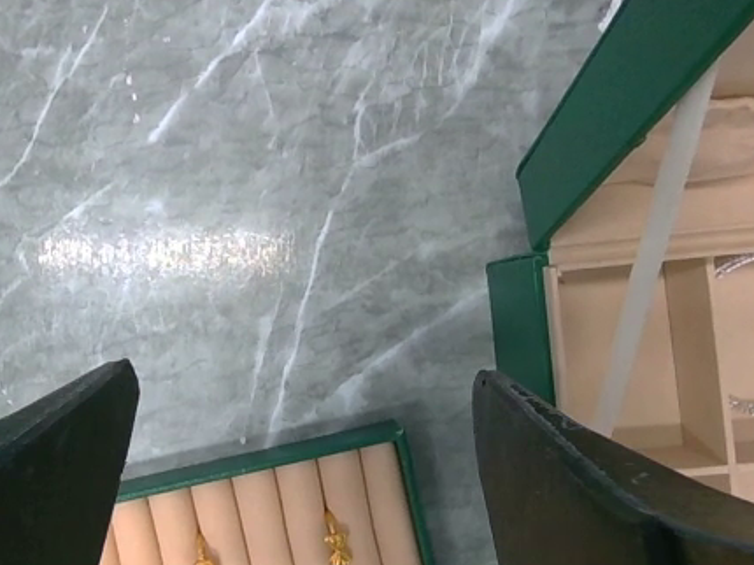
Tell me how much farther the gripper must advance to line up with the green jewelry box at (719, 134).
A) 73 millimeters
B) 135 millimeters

A)

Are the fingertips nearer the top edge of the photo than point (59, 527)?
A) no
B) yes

B)

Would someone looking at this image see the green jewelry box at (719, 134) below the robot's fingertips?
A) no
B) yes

A)

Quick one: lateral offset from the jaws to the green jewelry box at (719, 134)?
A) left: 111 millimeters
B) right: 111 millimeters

B)

